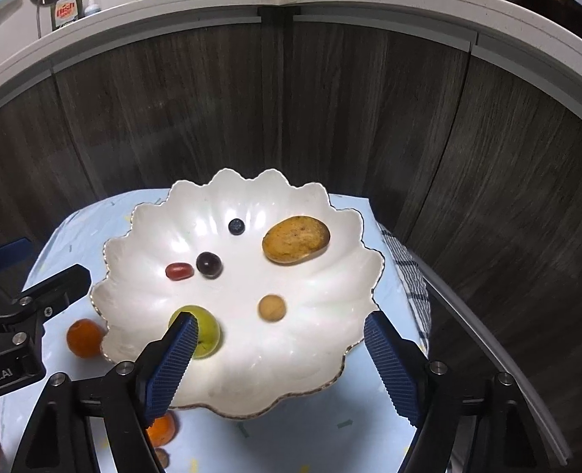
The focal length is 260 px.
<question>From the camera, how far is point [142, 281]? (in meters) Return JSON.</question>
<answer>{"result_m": 0.258}</answer>
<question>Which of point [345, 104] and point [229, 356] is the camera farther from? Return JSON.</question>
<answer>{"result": "point [345, 104]"}</answer>
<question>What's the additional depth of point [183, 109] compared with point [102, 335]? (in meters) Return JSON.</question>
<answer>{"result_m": 0.214}</answer>
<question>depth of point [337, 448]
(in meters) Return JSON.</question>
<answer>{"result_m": 0.169}</answer>
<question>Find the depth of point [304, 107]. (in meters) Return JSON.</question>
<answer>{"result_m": 0.481}</answer>
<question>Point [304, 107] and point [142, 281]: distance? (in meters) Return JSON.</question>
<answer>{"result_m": 0.430}</answer>
